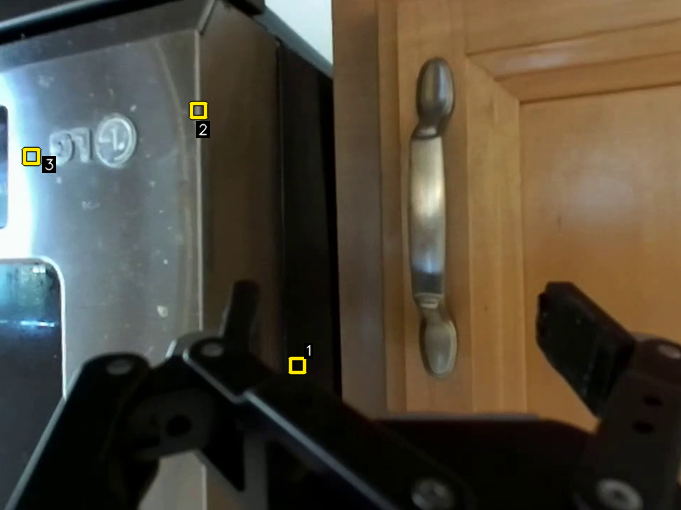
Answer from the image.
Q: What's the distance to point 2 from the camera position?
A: 17.4 cm.
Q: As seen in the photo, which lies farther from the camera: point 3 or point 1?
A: Point 1.
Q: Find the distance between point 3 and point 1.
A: 13.9 cm.
